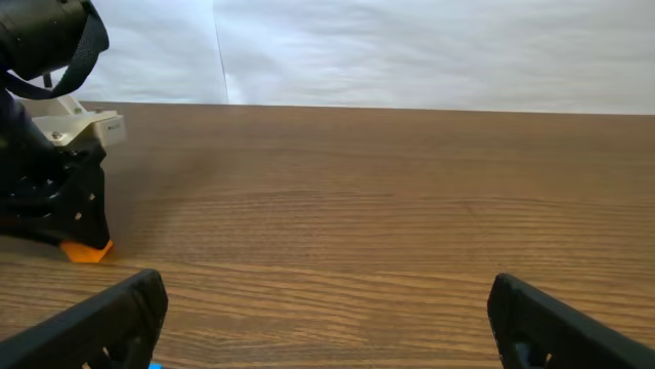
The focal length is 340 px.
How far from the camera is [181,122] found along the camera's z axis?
57.5cm

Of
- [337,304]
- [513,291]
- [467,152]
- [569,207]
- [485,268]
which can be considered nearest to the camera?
[513,291]

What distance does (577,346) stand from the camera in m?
0.066

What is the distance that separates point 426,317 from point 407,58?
1.436 feet

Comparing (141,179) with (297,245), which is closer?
(297,245)

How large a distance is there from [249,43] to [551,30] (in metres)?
0.486

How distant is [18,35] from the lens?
209 millimetres

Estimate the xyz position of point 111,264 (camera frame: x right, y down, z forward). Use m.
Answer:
(-0.207, 0.074, 0.321)

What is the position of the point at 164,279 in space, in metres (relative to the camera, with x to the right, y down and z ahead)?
(-0.149, 0.084, 0.307)

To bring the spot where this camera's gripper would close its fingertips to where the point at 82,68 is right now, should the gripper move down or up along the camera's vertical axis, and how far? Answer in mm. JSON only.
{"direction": "up", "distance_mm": 116}

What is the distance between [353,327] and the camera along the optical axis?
0.877 feet

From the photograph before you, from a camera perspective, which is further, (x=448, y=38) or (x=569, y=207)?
(x=448, y=38)

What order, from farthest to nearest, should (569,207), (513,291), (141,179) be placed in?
(141,179) > (569,207) > (513,291)

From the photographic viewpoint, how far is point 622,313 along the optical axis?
0.905 feet

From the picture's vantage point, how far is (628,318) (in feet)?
0.893

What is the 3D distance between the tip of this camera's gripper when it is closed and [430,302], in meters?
0.217

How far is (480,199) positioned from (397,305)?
0.623 feet

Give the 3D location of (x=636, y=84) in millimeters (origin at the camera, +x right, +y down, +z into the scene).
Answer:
(517, -173, 556)

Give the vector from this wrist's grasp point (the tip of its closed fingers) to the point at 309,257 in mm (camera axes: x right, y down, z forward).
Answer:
(-16, 37, 228)

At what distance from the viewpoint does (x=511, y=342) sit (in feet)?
0.288

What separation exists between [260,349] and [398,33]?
1.642ft

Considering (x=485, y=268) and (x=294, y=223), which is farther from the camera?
(x=294, y=223)

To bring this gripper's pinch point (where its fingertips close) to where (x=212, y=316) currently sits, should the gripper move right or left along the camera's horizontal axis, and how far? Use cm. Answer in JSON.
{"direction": "left", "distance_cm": 9.4}

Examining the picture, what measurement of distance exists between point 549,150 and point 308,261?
40.5cm

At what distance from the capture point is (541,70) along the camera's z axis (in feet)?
1.820

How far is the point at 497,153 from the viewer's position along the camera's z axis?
484mm

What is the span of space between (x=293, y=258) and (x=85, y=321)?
0.261 meters
